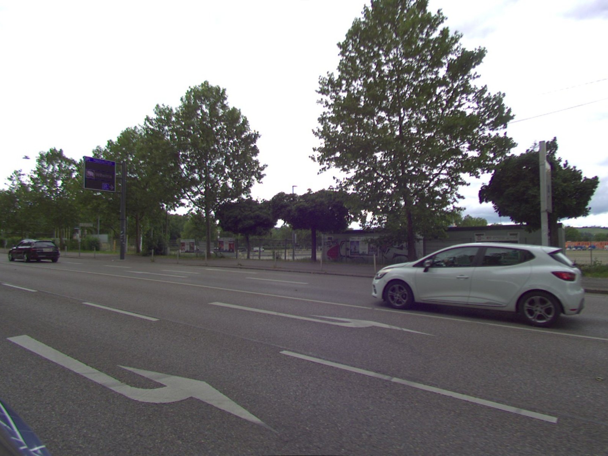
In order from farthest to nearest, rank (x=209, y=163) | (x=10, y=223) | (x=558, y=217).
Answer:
(x=10, y=223)
(x=209, y=163)
(x=558, y=217)

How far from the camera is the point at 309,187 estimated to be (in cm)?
2588

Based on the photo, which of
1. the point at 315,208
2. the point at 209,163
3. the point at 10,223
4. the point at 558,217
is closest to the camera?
the point at 558,217

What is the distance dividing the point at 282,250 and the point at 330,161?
29.6ft

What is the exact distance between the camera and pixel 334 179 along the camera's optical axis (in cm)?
1965

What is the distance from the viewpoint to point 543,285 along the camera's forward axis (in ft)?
21.0

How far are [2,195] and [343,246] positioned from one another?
168 feet

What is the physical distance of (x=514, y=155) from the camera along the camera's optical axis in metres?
17.1

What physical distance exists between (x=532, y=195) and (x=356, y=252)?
10253mm

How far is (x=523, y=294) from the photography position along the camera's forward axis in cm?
657

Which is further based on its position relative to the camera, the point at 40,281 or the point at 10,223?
the point at 10,223

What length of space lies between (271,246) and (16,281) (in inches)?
653

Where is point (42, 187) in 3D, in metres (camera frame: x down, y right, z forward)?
(-4.76, -31.44, 45.83)

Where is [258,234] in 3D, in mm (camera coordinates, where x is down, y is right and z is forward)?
(502, -3510, 29474)

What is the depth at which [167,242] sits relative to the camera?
36.1 meters

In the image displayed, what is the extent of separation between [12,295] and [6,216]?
55308 millimetres

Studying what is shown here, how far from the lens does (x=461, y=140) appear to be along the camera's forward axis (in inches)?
750

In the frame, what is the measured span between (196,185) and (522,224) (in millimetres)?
22914

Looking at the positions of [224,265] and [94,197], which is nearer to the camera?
[224,265]

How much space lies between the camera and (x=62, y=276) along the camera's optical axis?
14.2m

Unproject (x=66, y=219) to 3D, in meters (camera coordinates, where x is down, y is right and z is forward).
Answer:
(-1.08, -29.74, 47.75)

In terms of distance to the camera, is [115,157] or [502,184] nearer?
[502,184]

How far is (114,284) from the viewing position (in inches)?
449
